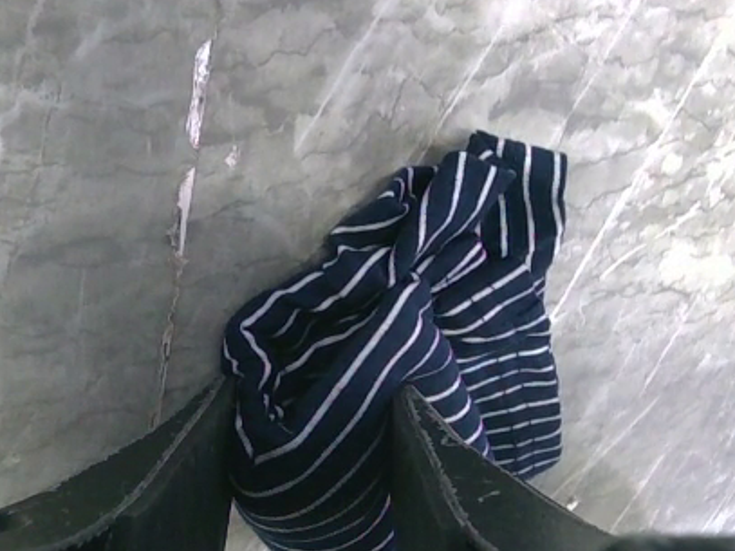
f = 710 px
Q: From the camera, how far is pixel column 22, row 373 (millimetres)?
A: Roughly 126 millimetres from the viewpoint.
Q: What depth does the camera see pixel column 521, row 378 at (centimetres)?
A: That's 17.7 centimetres.
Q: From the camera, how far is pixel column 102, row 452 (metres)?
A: About 0.142 metres.
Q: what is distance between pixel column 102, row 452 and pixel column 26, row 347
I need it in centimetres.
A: Roughly 3.0 centimetres.
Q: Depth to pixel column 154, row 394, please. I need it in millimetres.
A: Its depth is about 144 millimetres.
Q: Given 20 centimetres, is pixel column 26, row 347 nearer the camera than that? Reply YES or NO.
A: YES
